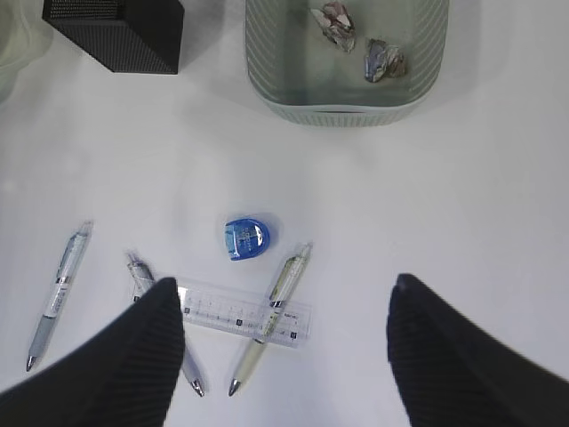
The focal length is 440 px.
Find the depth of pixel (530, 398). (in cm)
6.5

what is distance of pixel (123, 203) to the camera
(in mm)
437

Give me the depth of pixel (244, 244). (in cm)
39.7

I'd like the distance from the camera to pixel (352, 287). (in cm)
39.6

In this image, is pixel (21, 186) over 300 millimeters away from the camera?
Yes

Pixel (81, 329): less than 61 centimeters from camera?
Yes

